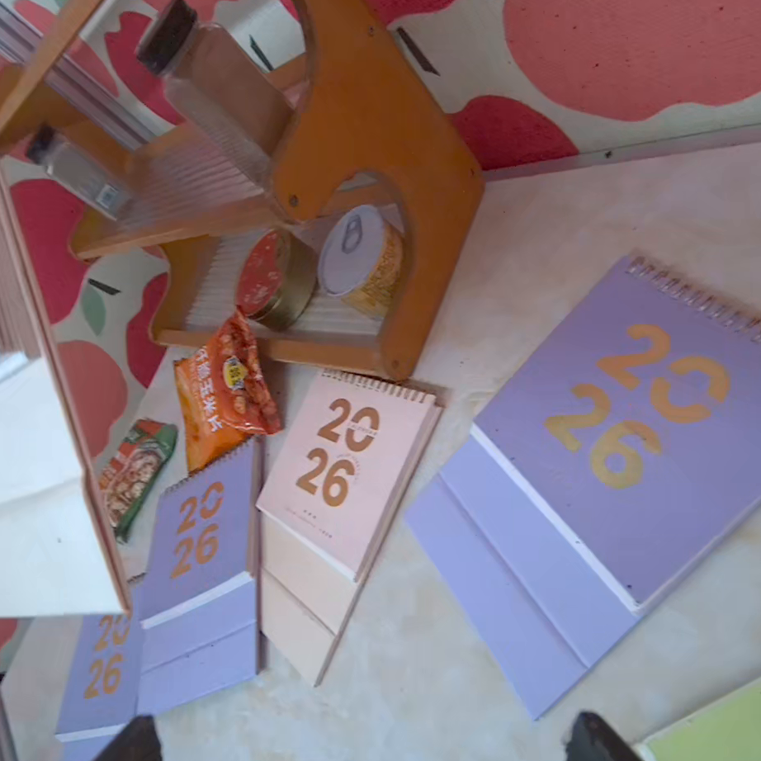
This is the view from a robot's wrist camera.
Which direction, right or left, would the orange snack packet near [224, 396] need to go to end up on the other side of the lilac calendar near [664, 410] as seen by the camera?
right
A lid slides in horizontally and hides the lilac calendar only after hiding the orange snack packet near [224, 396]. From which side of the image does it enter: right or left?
left
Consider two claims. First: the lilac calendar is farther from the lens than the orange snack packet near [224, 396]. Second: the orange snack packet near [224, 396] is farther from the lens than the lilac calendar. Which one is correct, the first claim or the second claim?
the second claim
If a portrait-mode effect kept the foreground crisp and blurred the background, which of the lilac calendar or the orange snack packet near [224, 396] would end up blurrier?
the orange snack packet
